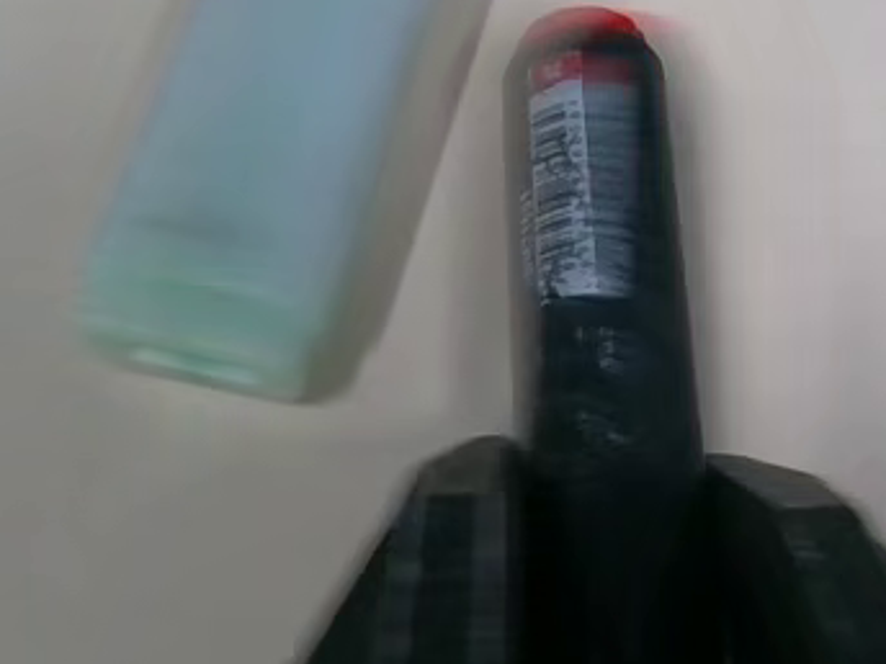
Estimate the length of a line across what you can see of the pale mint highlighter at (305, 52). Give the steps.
Physical span ≈ 2.5 cm
Edge pixels: (192, 16), (403, 84)
Span in the image = sqrt((403 - 192)^2 + (84 - 16)^2) = 222 px
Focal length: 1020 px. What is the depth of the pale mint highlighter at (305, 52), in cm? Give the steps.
Distance from the camera = focal length * physical span / span in the image = 1020 * 2.5 / 222 = 11.5 cm
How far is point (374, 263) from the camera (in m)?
0.117
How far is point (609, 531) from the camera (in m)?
0.087
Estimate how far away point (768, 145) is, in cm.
13.1
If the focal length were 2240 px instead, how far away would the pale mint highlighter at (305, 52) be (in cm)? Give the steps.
Distance from the camera = focal length * physical span / span in the image = 2240 * 2.5 / 222 = 25.2 cm
